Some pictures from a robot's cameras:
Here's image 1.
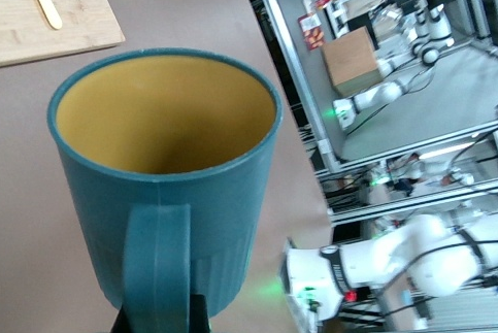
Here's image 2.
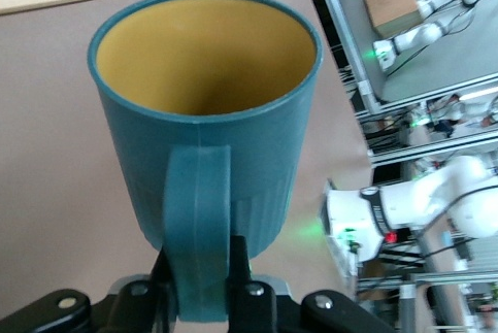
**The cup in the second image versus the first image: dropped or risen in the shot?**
Risen.

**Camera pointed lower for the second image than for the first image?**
Yes.

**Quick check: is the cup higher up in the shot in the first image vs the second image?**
No.

